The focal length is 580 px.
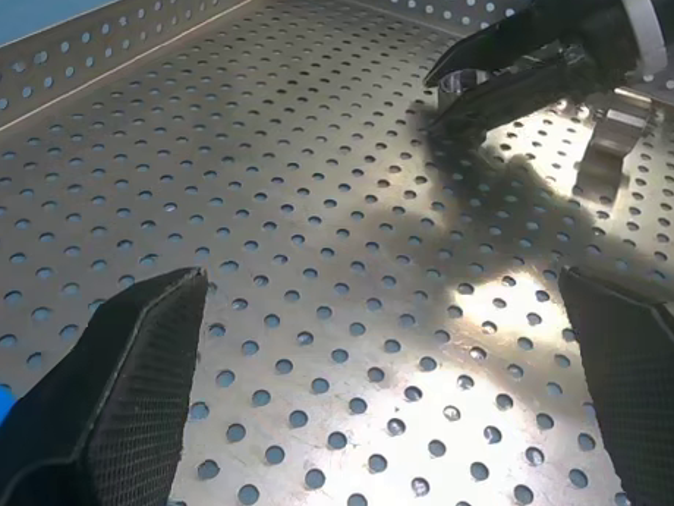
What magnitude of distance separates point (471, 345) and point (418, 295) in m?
0.03

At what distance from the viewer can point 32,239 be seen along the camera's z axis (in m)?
0.25

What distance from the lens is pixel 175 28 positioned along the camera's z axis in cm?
38.1

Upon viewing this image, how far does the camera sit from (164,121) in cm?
31.8

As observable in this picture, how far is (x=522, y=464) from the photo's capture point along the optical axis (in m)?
0.20

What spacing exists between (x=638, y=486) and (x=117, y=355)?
0.235ft

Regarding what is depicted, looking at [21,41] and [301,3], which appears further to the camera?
[301,3]

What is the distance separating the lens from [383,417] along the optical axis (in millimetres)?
206

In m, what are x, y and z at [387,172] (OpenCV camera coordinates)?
(0.027, -0.043, 0.307)

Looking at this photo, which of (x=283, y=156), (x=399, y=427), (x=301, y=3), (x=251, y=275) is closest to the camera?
(x=399, y=427)

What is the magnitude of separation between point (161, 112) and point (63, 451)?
0.966 ft

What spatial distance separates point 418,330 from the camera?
23.2 cm

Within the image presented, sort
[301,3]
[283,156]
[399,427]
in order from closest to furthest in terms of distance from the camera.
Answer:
[399,427]
[283,156]
[301,3]

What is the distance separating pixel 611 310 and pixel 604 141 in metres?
0.29

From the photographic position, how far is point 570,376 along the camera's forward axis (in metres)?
0.22

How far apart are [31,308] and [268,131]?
0.16 meters

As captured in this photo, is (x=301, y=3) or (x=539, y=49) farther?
(x=301, y=3)

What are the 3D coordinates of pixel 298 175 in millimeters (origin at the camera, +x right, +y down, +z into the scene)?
(-20, -40, 298)

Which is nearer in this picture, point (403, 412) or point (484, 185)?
point (403, 412)

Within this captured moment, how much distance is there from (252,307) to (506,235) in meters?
0.13

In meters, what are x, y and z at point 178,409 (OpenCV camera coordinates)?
(-0.024, 0.024, 0.088)

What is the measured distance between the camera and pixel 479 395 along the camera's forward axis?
0.704 feet

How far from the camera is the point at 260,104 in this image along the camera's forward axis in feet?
1.12
